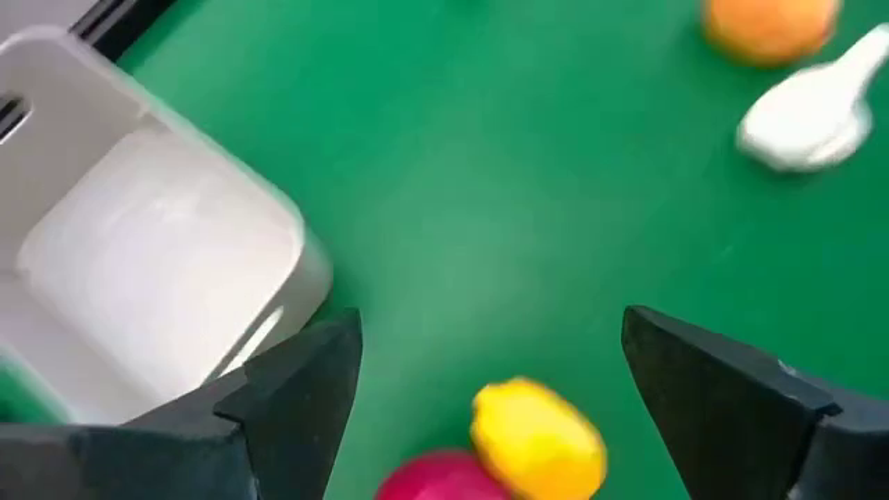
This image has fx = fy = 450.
need to line the fingers up with the yellow fruit at pixel x=539, y=438, which way, left or right? right
Should the end effector go left or right so it's aligned with the red fruit at pixel x=438, y=477? left
In gripper-forward terms, how far away is the yellow fruit at pixel x=539, y=438 from the tips in cm? Number only. 7.4
So how far away from us is the red fruit at pixel x=438, y=477 in this picture in cm? Number only. 20.4
wrist cam says up or down from the tool axis for the yellow fruit at pixel x=539, y=438? down
